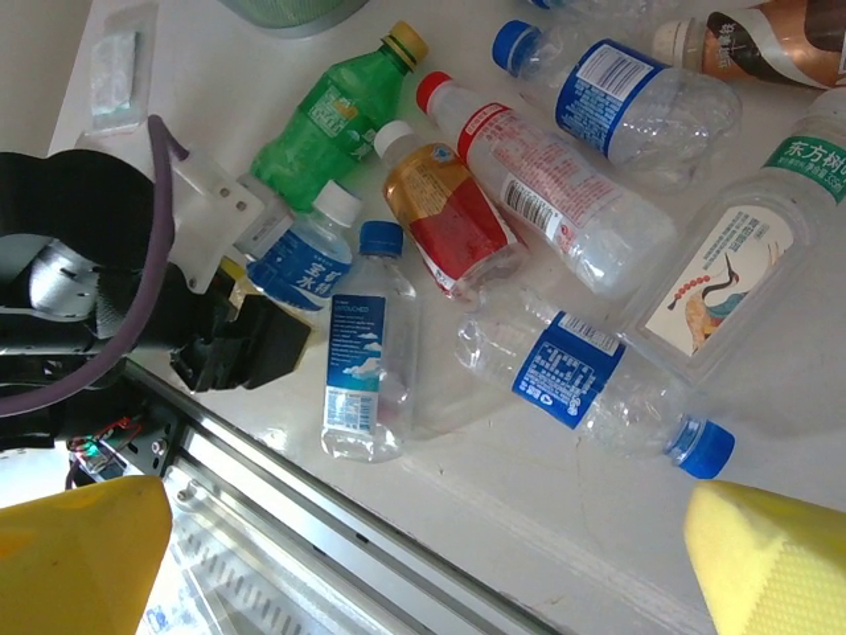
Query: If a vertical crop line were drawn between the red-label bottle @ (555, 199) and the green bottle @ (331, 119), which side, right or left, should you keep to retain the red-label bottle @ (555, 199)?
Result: right
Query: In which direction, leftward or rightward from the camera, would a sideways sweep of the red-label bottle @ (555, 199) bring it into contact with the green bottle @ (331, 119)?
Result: leftward
